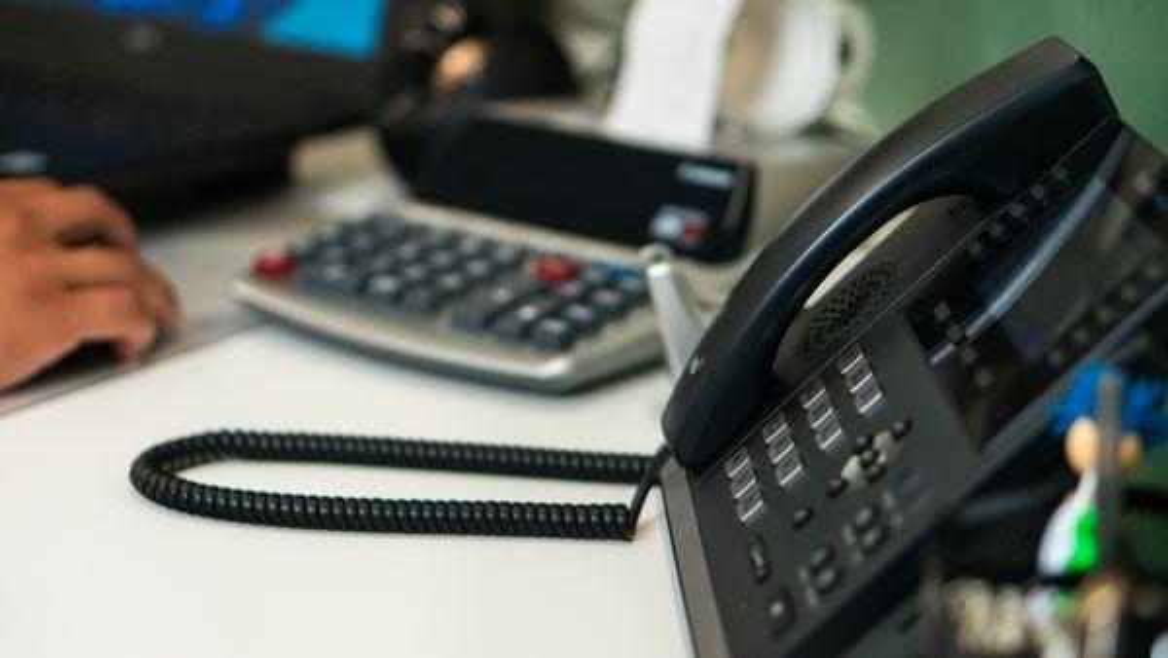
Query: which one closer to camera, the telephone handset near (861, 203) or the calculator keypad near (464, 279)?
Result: The telephone handset
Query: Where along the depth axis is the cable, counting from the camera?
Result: Roughly 37 in
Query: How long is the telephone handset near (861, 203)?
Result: Roughly 8 in
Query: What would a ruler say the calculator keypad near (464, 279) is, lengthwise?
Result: Roughly 7 in
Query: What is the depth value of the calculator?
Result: Roughly 44 in
